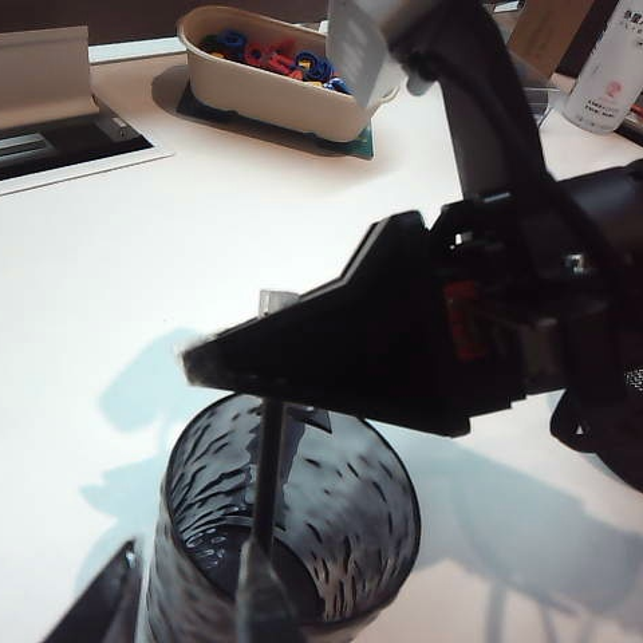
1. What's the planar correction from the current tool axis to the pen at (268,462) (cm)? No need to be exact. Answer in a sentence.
The gripper should go 1 cm right and 5 cm down.
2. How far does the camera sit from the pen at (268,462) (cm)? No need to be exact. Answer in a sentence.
Its depth is about 19 cm.
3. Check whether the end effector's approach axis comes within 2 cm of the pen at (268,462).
no
